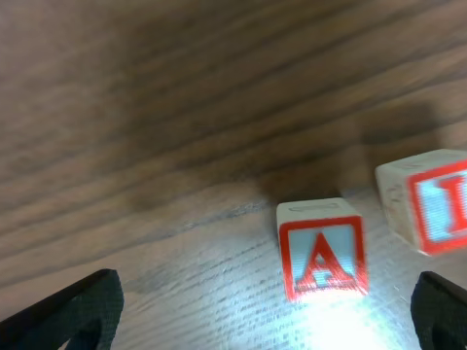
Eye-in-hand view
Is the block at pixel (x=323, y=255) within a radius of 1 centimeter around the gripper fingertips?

No

